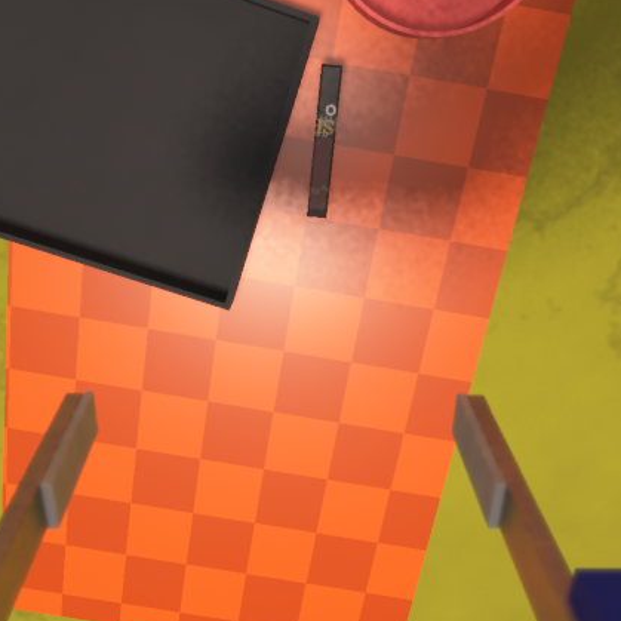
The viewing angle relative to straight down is 18 degrees.
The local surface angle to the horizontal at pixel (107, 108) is 0 degrees.
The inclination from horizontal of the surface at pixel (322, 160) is 0 degrees.
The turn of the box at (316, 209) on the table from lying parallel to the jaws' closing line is 86 degrees.
